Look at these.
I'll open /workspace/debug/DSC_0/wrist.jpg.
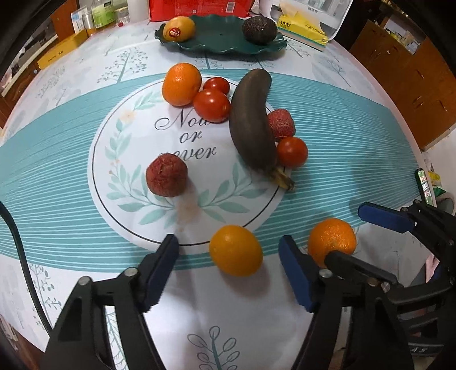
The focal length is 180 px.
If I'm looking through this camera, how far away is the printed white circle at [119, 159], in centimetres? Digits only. 13.6
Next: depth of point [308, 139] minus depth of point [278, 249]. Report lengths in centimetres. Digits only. 4.1
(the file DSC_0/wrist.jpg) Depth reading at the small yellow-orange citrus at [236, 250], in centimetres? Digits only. 10.1
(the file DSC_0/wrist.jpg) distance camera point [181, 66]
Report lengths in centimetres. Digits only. 12.9
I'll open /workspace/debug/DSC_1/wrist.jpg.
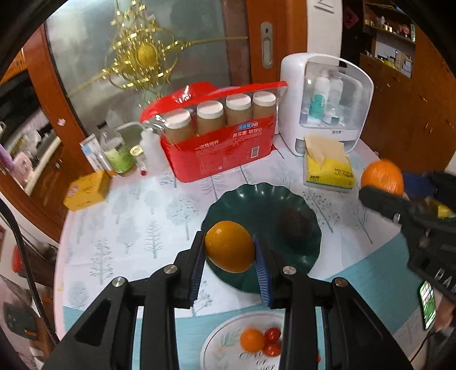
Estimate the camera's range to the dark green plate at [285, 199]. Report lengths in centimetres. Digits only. 37.6
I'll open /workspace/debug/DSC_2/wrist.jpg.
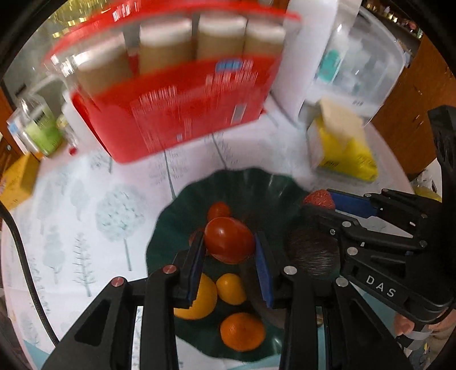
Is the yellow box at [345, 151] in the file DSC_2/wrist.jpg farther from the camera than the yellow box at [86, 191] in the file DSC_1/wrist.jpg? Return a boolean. false
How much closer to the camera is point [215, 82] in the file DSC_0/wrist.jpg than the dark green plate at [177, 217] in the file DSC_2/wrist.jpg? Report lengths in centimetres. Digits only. 4.7
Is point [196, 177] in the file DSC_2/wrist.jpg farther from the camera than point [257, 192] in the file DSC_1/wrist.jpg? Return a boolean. false
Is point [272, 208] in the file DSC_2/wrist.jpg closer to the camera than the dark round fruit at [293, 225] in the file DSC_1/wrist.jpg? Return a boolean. true
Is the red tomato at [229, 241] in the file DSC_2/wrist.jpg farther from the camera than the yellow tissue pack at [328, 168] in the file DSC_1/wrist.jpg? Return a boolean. false
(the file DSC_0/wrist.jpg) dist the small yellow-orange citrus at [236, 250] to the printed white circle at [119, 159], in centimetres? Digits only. 12.7
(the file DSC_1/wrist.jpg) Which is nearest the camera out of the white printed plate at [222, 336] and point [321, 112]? white printed plate at [222, 336]
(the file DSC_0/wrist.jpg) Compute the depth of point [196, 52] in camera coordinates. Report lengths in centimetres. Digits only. 20.5
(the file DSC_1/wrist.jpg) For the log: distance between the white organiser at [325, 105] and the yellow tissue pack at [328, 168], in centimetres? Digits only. 19.6
